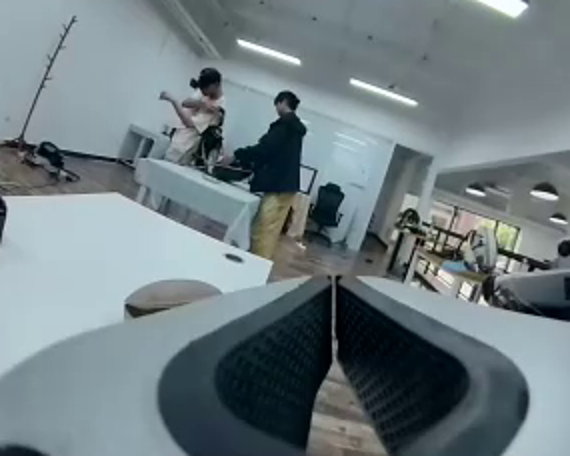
1. What's the depth of the surface at (121, 25) in this frame?
Around 3.27 meters.
2. Depth reading at the surface at (245, 41)?
Depth: 4.38 meters.
3. How far does the camera sit from the surface at (283, 147)?
Its depth is about 2.39 meters.
